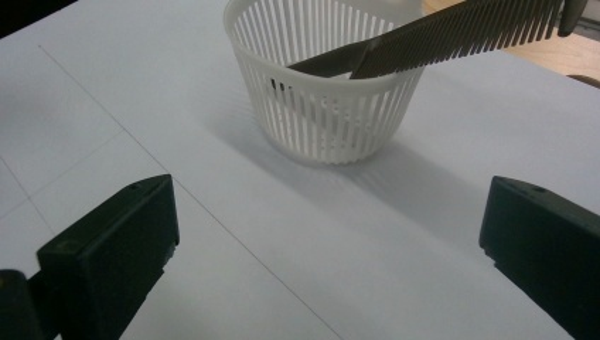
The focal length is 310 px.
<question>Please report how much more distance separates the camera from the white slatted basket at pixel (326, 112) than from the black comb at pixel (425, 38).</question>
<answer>2.9 cm</answer>
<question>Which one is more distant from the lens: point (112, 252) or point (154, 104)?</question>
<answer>point (154, 104)</answer>
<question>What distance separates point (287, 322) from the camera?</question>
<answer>19.2 cm</answer>
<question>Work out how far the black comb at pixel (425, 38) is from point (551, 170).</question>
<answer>15.8 cm</answer>
